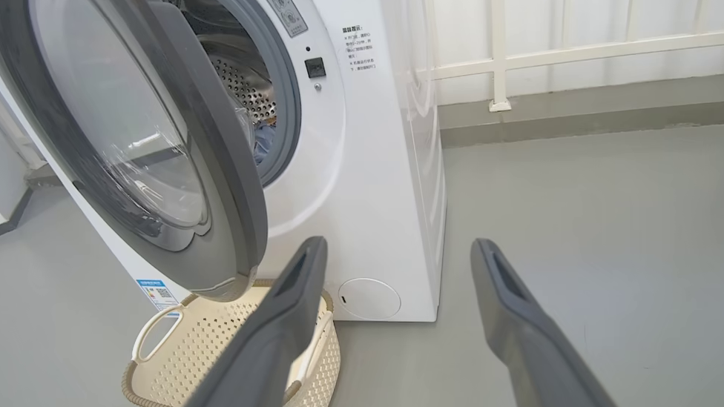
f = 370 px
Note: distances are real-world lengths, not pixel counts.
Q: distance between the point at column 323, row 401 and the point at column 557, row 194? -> 69.4 cm
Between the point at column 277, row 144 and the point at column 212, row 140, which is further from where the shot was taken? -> the point at column 277, row 144
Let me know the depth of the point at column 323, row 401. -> 50.6 cm
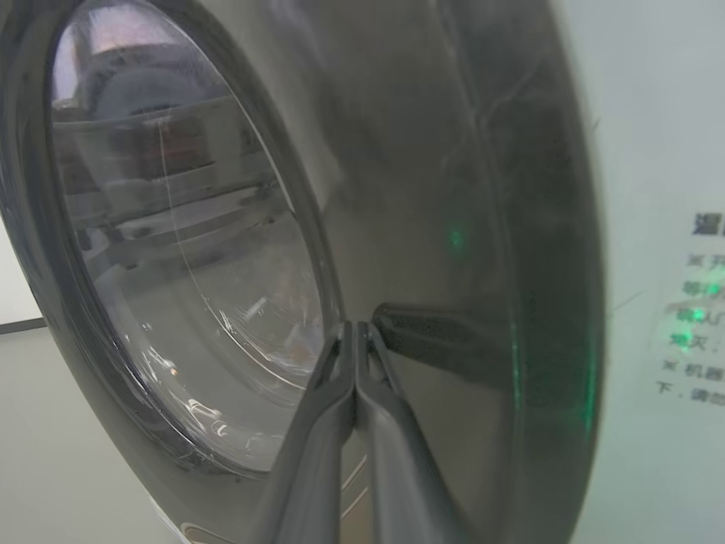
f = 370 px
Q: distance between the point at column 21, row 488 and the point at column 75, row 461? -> 8.7 cm
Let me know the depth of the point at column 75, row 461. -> 64.7 cm
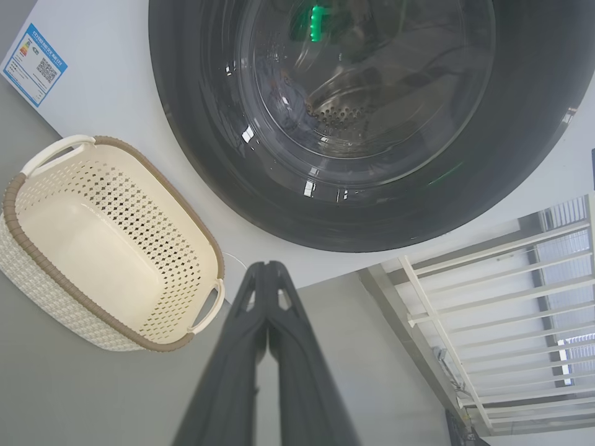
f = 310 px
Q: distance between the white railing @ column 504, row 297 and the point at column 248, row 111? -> 148.8 cm
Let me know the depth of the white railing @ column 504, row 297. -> 140.6 cm
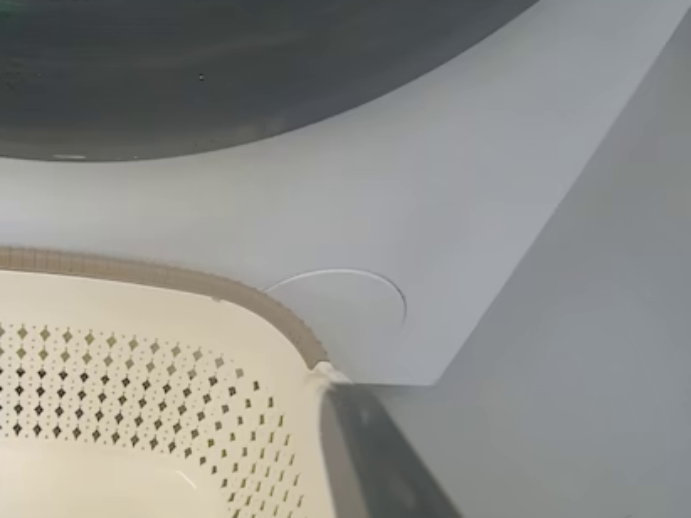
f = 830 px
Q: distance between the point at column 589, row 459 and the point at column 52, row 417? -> 36.4 cm
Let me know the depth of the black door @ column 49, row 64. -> 29.8 cm
